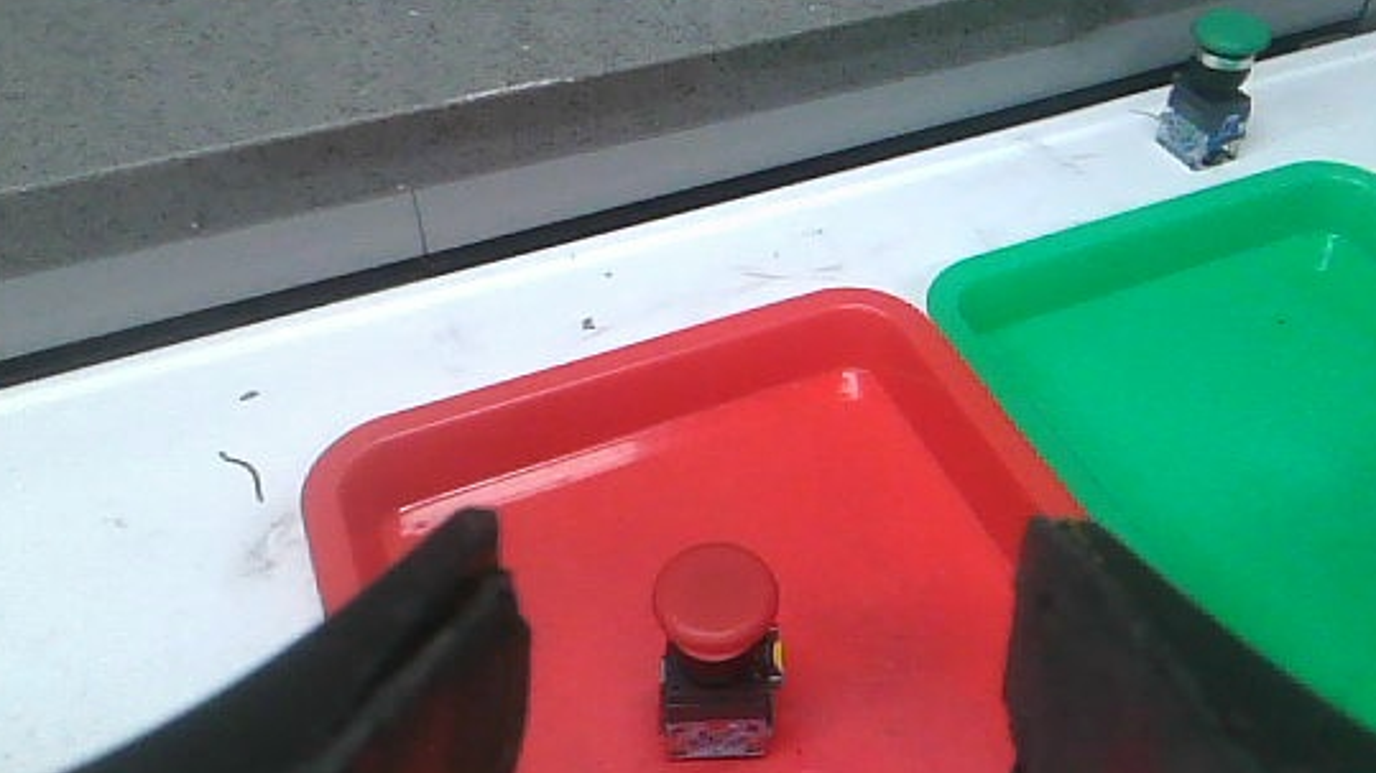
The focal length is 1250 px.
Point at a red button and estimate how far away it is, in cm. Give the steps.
Position in the image: (716, 588)
Edges: (673, 558), (756, 641)
Span in pixels = √((756 − 673)² + (641 − 558)²) = 117 px
True span ≈ 3.7 cm
Depth = focal length × true span / span in pixels = 1250 × 3.7 / 117 = 39.5 cm
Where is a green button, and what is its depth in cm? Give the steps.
Position in the image: (1226, 31)
Edges: (1196, 33), (1270, 33)
Span in pixels = 1270 − 1196 = 74 px
True span ≈ 3.7 cm
Depth = focal length × true span / span in pixels = 1250 × 3.7 / 74 = 62.5 cm
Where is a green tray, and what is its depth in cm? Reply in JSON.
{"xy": [1277, 371], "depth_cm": 56.3}
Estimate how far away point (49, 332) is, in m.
0.542
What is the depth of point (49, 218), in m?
0.498
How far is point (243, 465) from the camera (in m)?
0.512
